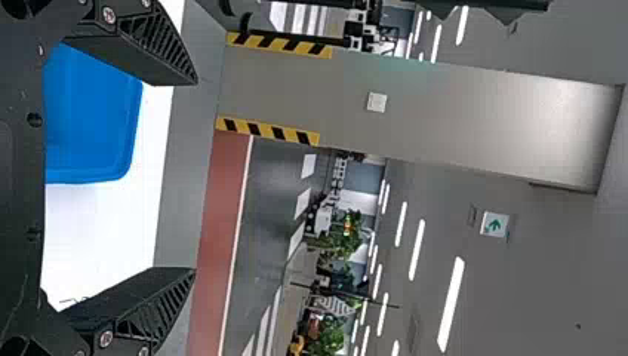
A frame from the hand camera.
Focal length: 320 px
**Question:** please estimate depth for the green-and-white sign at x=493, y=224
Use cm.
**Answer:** I'd say 305.2cm.

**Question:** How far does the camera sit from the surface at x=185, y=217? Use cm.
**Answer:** It's 211.7cm away.

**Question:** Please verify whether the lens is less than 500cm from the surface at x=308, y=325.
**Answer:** No.

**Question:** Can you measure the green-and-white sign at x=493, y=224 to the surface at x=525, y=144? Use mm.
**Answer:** That's roughly 1223mm.

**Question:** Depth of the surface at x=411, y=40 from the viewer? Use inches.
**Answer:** 288.1in from the camera.

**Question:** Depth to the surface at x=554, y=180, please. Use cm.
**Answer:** About 208.3cm from the camera.

